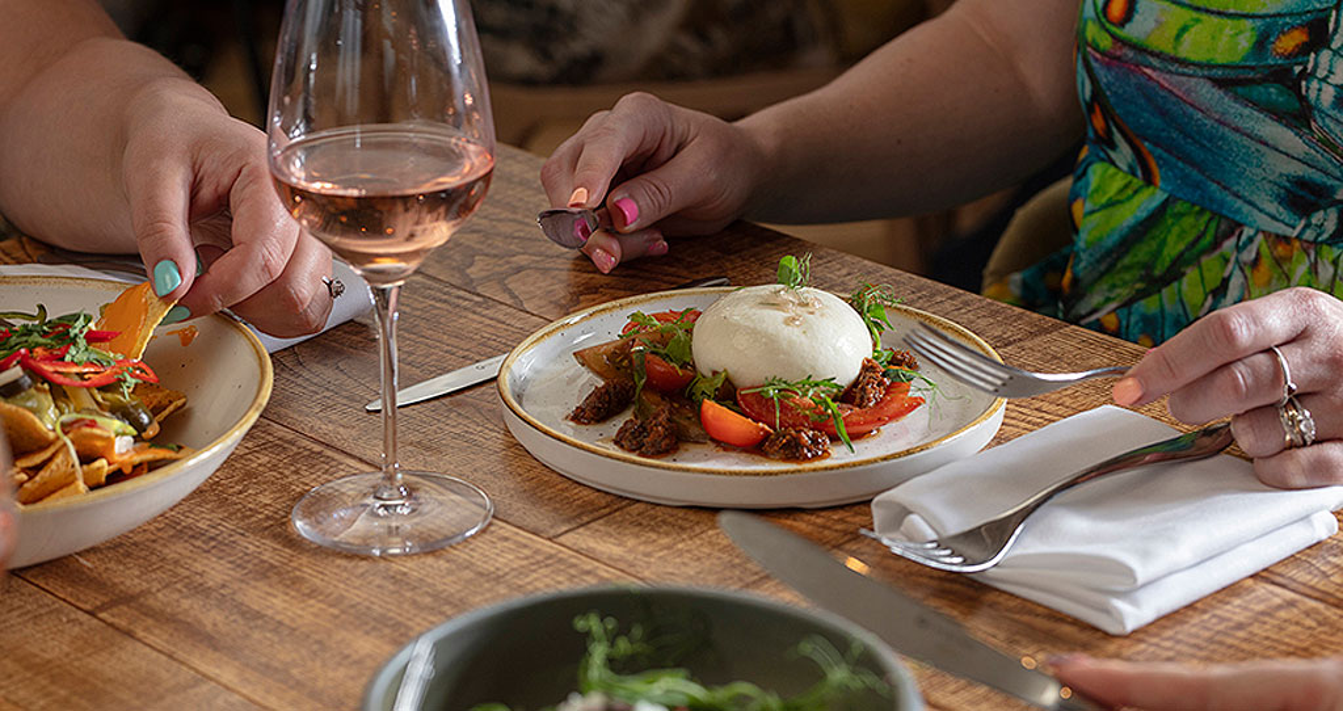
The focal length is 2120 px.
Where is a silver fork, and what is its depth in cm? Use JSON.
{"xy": [1011, 522], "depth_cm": 88.8}
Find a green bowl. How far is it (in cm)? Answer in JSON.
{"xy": [703, 622], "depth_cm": 74.7}
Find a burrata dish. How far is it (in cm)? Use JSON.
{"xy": [753, 373], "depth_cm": 99.2}
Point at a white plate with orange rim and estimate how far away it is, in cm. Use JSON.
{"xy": [719, 466], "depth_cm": 93.8}
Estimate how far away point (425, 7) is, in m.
0.844
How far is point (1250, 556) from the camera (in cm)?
87.6
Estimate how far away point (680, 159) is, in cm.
128.3
